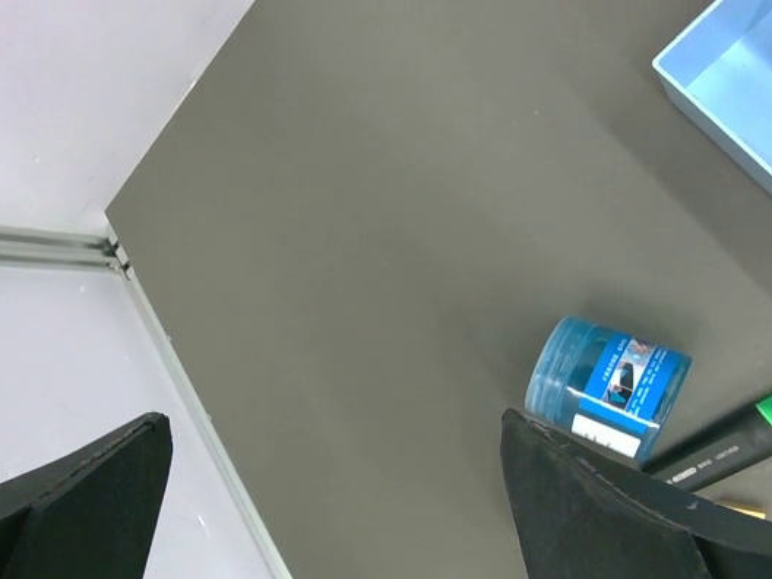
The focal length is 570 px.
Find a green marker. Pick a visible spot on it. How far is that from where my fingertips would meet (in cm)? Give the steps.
Where the fingertips would meet: pixel (332, 425), depth ≈ 14.9 cm
Green marker: pixel (752, 434), depth ≈ 31.2 cm
Ahead = object depth - fingertip depth = 31.2 - 14.9 = 16.3 cm
Right of the fingertips ≈ 23.3 cm
Down from the fingertips ≈ 2.7 cm
Total distance = sqrt(ahead^2 + right^2 + down^2) = sqrt(16.3^2 + 23.3^2 + 2.7^2) = 28.6 cm
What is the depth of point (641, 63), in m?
0.342
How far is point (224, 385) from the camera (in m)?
0.549
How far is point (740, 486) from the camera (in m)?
0.328
